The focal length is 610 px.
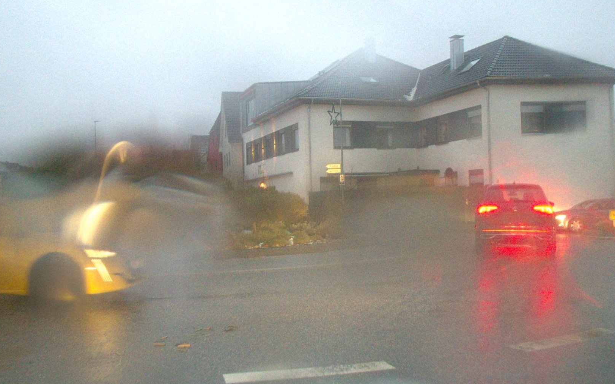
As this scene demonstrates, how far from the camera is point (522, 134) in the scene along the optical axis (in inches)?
1327

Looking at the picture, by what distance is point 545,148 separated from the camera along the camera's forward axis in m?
33.8

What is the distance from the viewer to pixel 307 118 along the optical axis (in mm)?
38425

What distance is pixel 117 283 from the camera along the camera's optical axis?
28.0 feet

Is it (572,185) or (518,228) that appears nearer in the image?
(518,228)

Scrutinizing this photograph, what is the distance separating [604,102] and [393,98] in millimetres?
12305

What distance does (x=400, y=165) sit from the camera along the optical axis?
40.6 m

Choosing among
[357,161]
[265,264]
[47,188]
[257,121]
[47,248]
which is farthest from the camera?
[257,121]

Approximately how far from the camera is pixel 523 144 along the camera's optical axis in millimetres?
33634

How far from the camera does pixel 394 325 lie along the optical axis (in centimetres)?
703

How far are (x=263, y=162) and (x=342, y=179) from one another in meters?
12.6

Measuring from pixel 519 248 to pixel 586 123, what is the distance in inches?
936

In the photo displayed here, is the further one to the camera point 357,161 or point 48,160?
point 357,161

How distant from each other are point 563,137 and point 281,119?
18.1 m

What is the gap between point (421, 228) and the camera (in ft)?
100

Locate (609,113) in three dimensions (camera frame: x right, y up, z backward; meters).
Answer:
(16.80, 4.14, -34.46)

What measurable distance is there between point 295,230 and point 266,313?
9.50 m

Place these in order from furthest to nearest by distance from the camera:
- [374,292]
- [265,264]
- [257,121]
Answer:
[257,121]
[265,264]
[374,292]

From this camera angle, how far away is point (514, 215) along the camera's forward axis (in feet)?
45.7

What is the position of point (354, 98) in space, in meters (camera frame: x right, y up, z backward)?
(2.97, 5.66, -38.98)

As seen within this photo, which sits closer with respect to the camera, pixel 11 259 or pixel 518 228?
pixel 11 259

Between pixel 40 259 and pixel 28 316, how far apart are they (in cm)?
73

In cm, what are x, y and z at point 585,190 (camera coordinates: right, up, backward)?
(1535, 9, -3416)
